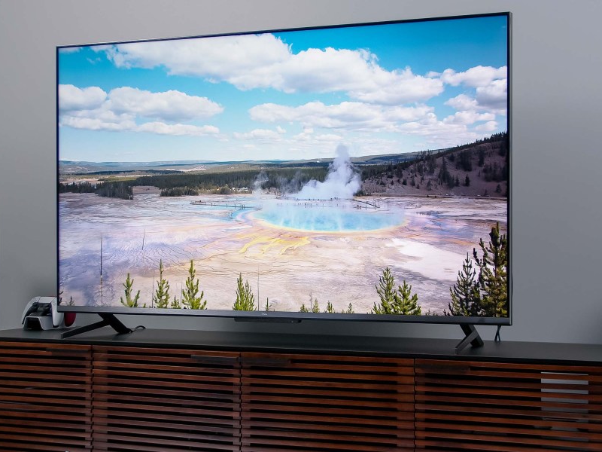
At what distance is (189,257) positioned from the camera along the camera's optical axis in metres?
2.65

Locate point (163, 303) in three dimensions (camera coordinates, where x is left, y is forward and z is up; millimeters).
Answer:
(560, 2673, -315)

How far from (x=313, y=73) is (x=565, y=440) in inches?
62.2

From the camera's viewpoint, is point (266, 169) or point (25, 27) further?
point (25, 27)

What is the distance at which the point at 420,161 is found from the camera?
2459 millimetres

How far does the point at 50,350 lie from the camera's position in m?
2.58

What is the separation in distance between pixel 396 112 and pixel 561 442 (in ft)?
4.17

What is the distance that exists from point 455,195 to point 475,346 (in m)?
0.56

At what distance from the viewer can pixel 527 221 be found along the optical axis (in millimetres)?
2677

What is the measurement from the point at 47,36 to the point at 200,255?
1467 millimetres

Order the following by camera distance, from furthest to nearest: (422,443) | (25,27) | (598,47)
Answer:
(25,27)
(598,47)
(422,443)

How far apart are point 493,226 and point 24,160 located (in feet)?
7.42

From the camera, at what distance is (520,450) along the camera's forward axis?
2148 mm

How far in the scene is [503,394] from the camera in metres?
2.16

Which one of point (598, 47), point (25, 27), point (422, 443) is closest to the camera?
point (422, 443)

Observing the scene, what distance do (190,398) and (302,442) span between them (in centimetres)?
46

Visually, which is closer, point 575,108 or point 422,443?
point 422,443

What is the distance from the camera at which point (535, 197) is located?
2.68 m

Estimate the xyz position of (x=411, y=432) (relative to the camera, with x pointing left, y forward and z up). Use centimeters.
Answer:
(-38, 224, -70)

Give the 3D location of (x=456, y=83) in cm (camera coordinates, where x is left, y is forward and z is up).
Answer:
(-57, 241, 52)

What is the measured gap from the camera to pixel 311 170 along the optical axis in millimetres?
2549

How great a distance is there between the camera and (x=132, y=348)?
2.50 m
